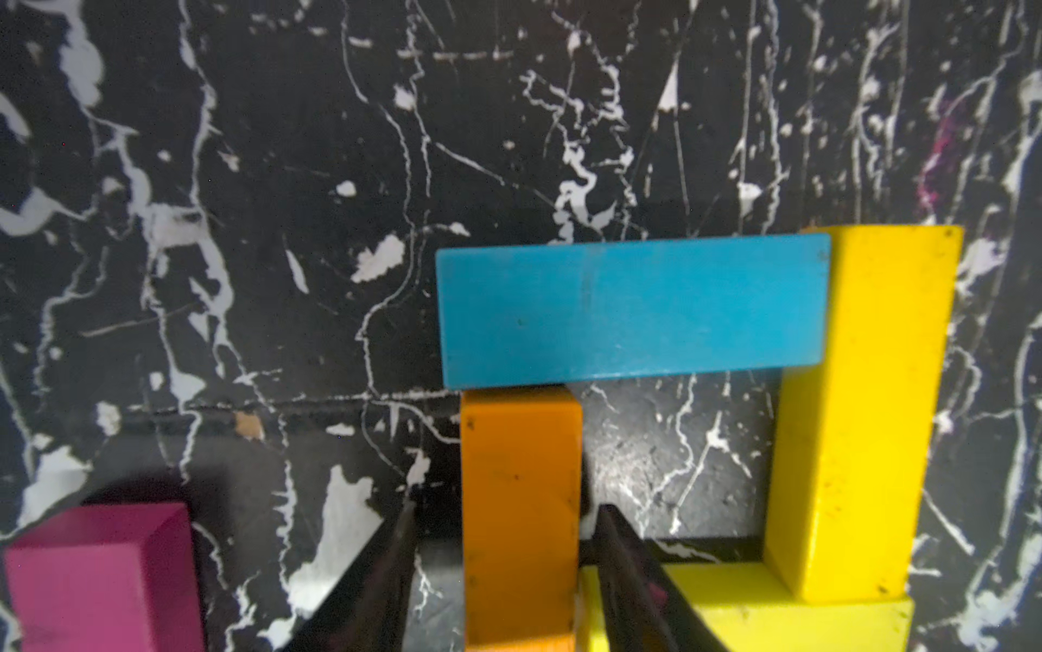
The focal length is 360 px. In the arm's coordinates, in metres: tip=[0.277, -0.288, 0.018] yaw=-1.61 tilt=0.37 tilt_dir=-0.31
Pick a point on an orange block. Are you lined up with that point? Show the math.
Orange block: pixel (521, 508)
Spot straight below the gripper: (510, 525)
Offset right in the picture ≈ 0.003 m
Offset up in the picture ≈ 0.010 m
Picture right, in the arm's axes = (cos(yaw), sin(yaw)) = (cos(-1.61), sin(-1.61)) = (-0.039, -0.999)
Picture up, in the arm's axes = (-sin(yaw), cos(yaw)) = (0.999, -0.039)
Move = offset right · picture right + offset up · picture up = 0.003 · (-0.039, -0.999) + 0.010 · (0.999, -0.039) = (0.010, -0.003) m
New position = tip + move = (0.277, -0.288) + (0.010, -0.003) = (0.287, -0.291) m
Length of the move = √(0.010² + (-0.003)²) = 0.010 m
Lined up (within 0.02 m)? 0.010 < 0.02, so yes
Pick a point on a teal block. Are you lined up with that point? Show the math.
Teal block: pixel (631, 311)
Spot straight below the gripper: (510, 525)
Offset right in the picture ≈ 0.027 m
Offset up in the picture ≈ 0.053 m
Picture right, in the arm's axes = (cos(yaw), sin(yaw)) = (cos(-1.61), sin(-1.61)) = (-0.039, -0.999)
Picture up, in the arm's axes = (-sin(yaw), cos(yaw)) = (0.999, -0.039)
Move = offset right · picture right + offset up · picture up = 0.027 · (-0.039, -0.999) + 0.053 · (0.999, -0.039) = (0.052, -0.029) m
New position = tip + move = (0.277, -0.288) + (0.052, -0.029) = (0.329, -0.317) m
Length of the move = √(0.052² + (-0.029)²) = 0.060 m
Lined up (within 0.02 m)? 0.060 ≥ 0.02, so no
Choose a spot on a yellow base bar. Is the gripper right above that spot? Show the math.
Yellow base bar: pixel (788, 621)
Spot straight below the gripper: (510, 525)
Offset right in the picture ≈ 0.072 m
Offset up in the picture ≈ -0.023 m
Picture right, in the arm's axes = (cos(yaw), sin(yaw)) = (cos(-1.61), sin(-1.61)) = (-0.039, -0.999)
Picture up, in the arm's axes = (-sin(yaw), cos(yaw)) = (0.999, -0.039)
Move = offset right · picture right + offset up · picture up = 0.072 · (-0.039, -0.999) + (-0.023) · (0.999, -0.039) = (-0.026, -0.071) m
New position = tip + move = (0.277, -0.288) + (-0.026, -0.071) = (0.251, -0.359) m
Length of the move = √((-0.026)² + (-0.071)²) = 0.076 m
Lined up (within 0.02 m)? 0.076 ≥ 0.02, so no
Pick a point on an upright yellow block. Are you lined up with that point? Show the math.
Upright yellow block: pixel (863, 407)
Spot straight below the gripper: (510, 525)
Offset right in the picture ≈ 0.084 m
Offset up in the picture ≈ 0.031 m
Picture right, in the arm's axes = (cos(yaw), sin(yaw)) = (cos(-1.61), sin(-1.61)) = (-0.039, -0.999)
Picture up, in the arm's axes = (-sin(yaw), cos(yaw)) = (0.999, -0.039)
Move = offset right · picture right + offset up · picture up = 0.084 · (-0.039, -0.999) + 0.031 · (0.999, -0.039) = (0.028, -0.085) m
New position = tip + move = (0.277, -0.288) + (0.028, -0.085) = (0.305, -0.373) m
Length of the move = √(0.028² + (-0.085)²) = 0.089 m
Lined up (within 0.02 m)? 0.089 ≥ 0.02, so no
